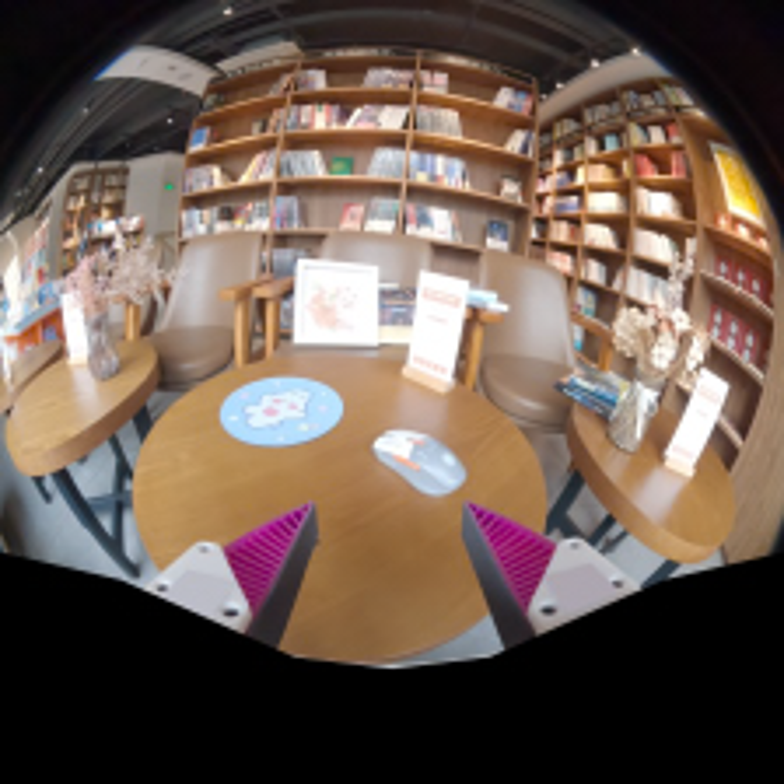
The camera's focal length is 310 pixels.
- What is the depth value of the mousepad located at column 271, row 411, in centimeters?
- That's 46 centimeters.
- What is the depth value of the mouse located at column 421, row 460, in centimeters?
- That's 36 centimeters.
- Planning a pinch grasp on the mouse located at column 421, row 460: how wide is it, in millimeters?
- 56 millimeters or so.
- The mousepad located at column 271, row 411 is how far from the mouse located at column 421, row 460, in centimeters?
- roughly 25 centimeters
